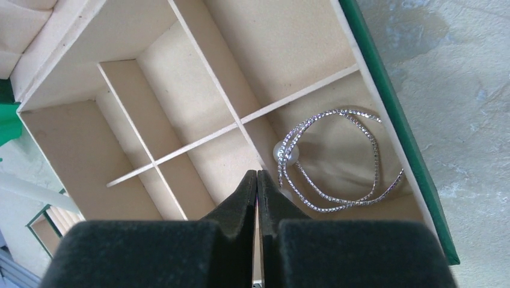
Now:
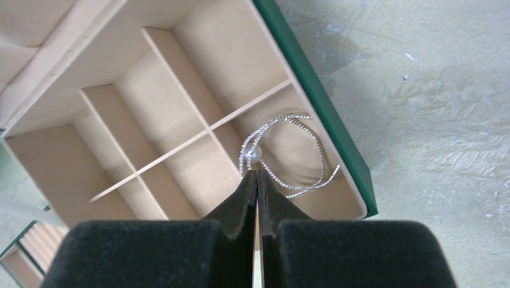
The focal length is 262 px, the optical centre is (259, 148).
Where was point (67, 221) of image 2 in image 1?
[81, 207]
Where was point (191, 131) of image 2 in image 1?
[219, 120]
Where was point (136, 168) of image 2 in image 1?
[155, 158]
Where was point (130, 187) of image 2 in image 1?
[150, 175]
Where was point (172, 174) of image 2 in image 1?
[194, 166]
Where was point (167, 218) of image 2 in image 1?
[183, 213]
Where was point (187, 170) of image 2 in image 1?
[211, 163]
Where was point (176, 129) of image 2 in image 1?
[202, 117]
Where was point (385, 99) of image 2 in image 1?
[477, 102]
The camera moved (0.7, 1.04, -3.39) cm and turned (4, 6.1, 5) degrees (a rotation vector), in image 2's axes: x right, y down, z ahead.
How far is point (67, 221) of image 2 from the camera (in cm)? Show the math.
Same point in image 1: (81, 207)
Lens distortion: small
Without the rotation = (81, 207) rotated by (-4, -6.1, -5) degrees = (40, 251)
Parallax in y = 251 - 221 = 30 px
Pixels from centre = 251 - 148 = 103 px
Depth = (focal length * move down - pixels from centre * move ahead) / parallax = (262 * 1.04 - 103 * (-3.39)) / 30 = (272.48 - (-349.17)) / 30 = 621.65 / 30 = 20.7 cm
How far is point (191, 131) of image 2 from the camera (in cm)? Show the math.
Same point in image 1: (219, 120)
Lens distortion: small
Without the rotation = (219, 120) rotated by (-4, -6.1, -5) degrees = (189, 143)
Parallax in y = 143 - 131 = 12 px
Pixels from centre = 143 - 148 = -5 px
Depth = (focal length * move down - pixels from centre * move ahead) / parallax = (262 * 1.04 - (-5) * (-3.39)) / 12 = (272.48 - 16.95) / 12 = 255.53 / 12 = 21.3 cm
